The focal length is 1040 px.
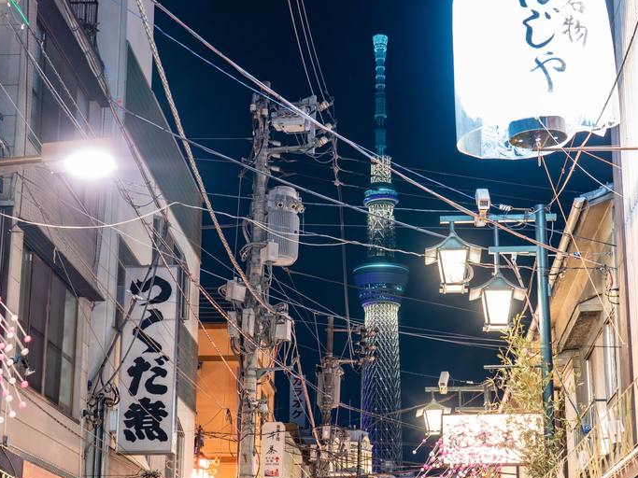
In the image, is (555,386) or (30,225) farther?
(555,386)

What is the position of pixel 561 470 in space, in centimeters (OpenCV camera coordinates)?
(389, 372, 1653)

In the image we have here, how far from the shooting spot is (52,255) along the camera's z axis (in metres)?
21.3

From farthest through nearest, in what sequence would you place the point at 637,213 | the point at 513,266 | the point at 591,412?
the point at 591,412 > the point at 513,266 > the point at 637,213

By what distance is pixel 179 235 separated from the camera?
33908mm

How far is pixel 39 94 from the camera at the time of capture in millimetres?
21448

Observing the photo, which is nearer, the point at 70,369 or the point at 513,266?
the point at 513,266

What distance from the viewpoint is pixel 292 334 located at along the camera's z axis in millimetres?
32905

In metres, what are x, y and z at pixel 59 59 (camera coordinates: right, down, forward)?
(-5.52, -3.83, 22.63)

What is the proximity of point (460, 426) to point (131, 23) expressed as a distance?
1472 centimetres

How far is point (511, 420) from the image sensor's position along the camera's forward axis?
20.5m

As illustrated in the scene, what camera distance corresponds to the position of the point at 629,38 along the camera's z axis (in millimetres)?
14923

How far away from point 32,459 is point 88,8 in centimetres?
1167

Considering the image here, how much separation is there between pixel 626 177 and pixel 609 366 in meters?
5.34

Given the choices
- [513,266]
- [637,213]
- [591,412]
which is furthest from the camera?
[591,412]

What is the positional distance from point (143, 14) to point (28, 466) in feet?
29.6

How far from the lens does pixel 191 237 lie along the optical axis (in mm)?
35871

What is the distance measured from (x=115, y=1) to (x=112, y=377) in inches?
385

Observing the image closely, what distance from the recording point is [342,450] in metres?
57.7

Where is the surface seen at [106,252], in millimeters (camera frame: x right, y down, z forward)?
(-5137, 330, 25713)

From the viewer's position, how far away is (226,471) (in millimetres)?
46814

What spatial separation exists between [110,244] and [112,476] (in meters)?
5.61
